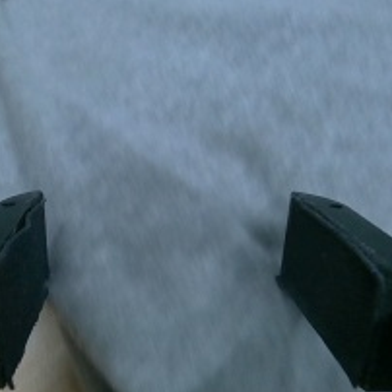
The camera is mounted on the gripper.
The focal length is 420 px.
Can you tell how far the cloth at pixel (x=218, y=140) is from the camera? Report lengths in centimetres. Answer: 13.4 cm
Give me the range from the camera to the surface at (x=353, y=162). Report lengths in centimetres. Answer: 13.4 cm
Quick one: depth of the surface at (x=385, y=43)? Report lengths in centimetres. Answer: 16.8 cm
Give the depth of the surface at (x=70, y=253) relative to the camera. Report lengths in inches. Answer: 4.0 in
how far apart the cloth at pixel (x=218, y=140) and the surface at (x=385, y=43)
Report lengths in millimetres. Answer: 81 mm
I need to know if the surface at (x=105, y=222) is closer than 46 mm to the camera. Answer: No
